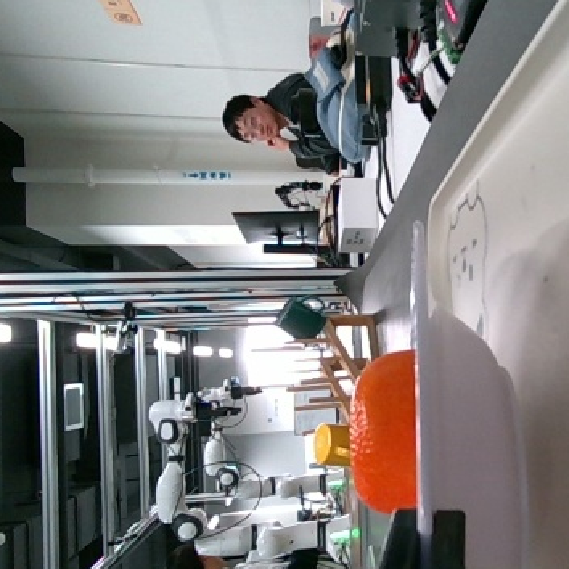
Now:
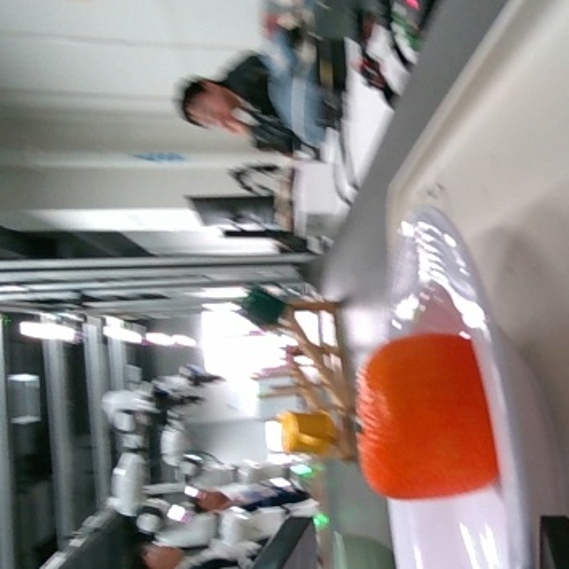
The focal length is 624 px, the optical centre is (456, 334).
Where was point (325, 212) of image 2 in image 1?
[366, 227]
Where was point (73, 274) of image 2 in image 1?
[123, 286]
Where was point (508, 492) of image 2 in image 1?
moved
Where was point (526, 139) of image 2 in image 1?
[565, 147]
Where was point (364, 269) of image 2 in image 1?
[400, 283]
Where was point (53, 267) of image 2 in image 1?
[105, 279]
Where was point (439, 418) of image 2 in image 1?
hidden
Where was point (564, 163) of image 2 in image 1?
out of view
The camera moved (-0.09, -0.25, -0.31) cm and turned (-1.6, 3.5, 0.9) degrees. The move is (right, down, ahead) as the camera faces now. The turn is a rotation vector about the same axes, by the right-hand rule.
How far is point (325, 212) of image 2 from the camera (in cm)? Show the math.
Same point in image 1: (366, 227)
Lens distortion: small
Without the rotation = (366, 227) rotated by (1.6, -3.5, -0.9) degrees = (324, 209)
Shift in y = 209 − 212 = -3 px, too small to triangulate
Depth ≈ 109.9 cm
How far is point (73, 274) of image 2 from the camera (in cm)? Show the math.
Same point in image 1: (123, 286)
Lens distortion: small
Without the rotation = (123, 286) rotated by (1.6, -3.5, -0.9) degrees = (71, 272)
Shift in x = 71 − 73 = -2 px, too small to triangulate
Depth ≈ 139.8 cm
